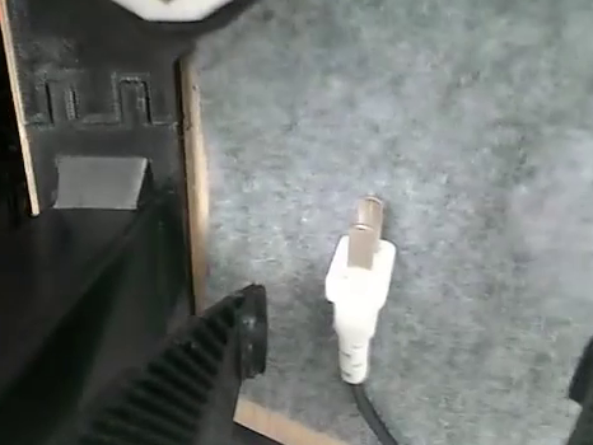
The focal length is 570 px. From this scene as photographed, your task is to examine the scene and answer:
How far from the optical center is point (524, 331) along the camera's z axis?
0.523 feet

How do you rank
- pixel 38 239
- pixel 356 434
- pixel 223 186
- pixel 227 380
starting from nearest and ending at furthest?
pixel 227 380
pixel 38 239
pixel 223 186
pixel 356 434

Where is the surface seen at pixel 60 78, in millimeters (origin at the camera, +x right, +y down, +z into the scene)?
(-56, -34, 138)

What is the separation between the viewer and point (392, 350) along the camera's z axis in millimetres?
163

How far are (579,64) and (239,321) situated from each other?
99mm

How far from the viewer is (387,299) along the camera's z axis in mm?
158

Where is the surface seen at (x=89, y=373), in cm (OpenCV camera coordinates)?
(-3.8, 2.8, 10.8)

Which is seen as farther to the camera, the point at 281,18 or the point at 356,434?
the point at 356,434

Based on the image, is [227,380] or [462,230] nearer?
[227,380]

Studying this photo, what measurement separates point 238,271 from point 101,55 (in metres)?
0.064

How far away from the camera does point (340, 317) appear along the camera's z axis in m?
0.143

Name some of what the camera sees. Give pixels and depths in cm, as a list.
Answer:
- white connector (358,291): 14.2 cm

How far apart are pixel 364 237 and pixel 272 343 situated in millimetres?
44

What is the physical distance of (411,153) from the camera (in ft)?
0.470

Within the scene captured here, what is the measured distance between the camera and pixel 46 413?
0.093 meters

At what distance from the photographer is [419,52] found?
135mm

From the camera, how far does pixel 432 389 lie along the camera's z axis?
167 mm

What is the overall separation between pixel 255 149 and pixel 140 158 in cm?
2.8
